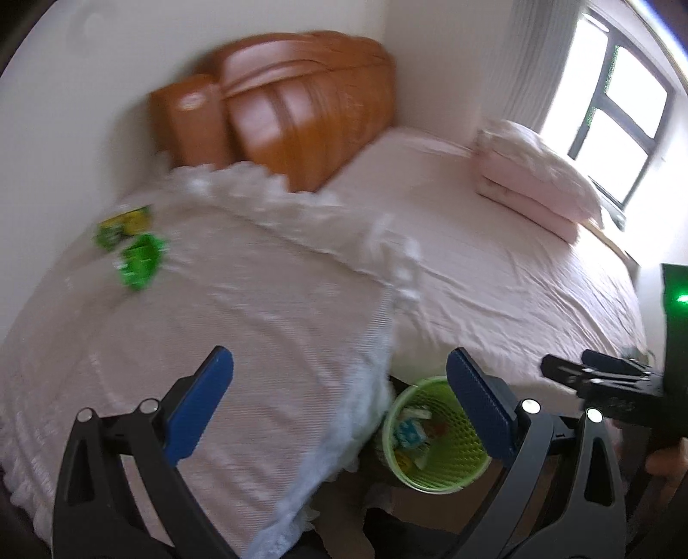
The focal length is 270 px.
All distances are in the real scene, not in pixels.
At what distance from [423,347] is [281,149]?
0.635 meters

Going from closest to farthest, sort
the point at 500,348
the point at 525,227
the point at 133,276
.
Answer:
the point at 133,276
the point at 500,348
the point at 525,227

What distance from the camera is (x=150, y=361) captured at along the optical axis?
22.2 centimetres

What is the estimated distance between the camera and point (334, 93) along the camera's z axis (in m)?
0.784

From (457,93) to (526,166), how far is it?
0.771 meters

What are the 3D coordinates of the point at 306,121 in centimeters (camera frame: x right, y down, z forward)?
(-9.9, -48.2, 69.7)

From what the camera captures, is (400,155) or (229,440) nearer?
(229,440)

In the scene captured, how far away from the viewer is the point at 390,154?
3.909 ft

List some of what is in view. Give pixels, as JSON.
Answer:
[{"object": "green mesh bin", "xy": [434, 439]}, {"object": "white lace cloth", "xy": [224, 327]}]

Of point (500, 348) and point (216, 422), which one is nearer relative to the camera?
point (216, 422)

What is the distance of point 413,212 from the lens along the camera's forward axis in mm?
920

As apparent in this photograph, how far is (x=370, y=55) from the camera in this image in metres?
0.938

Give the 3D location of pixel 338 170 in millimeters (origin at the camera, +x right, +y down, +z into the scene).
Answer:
(-3, -451, 1029)

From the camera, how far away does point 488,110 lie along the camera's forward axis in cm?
124.6

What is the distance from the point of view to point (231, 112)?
47.8cm

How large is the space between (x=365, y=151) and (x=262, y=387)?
1211mm

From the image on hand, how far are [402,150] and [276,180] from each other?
1090 millimetres

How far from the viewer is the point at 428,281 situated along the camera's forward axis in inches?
28.61
